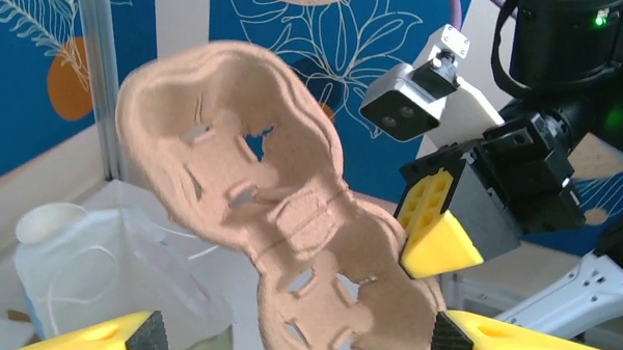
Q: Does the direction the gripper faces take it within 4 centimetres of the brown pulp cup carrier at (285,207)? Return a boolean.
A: True
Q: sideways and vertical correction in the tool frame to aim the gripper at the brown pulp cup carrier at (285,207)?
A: 0.5 centimetres to the left, 2.7 centimetres down
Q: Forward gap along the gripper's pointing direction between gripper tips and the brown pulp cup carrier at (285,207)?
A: 10.7 centimetres
